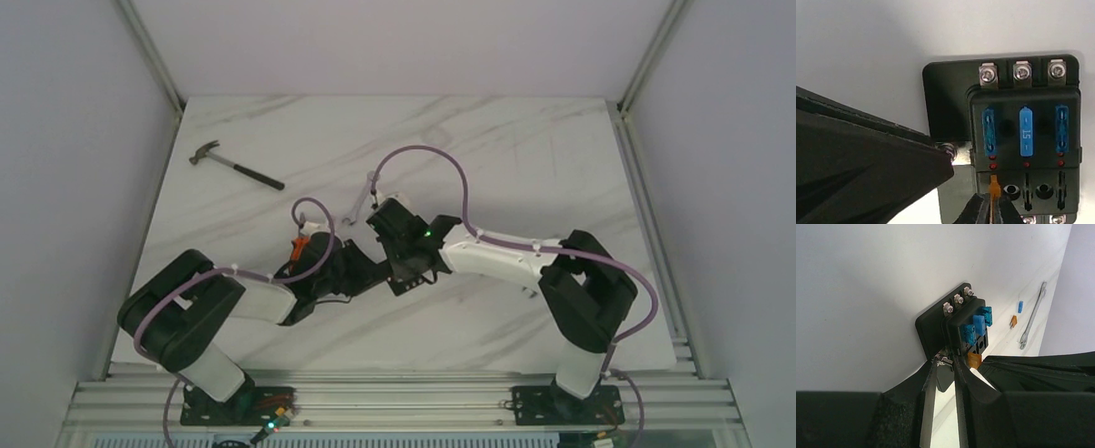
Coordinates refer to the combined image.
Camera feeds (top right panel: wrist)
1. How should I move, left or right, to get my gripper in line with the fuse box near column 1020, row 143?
right
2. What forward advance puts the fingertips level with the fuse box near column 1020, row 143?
approx. 2.4 cm
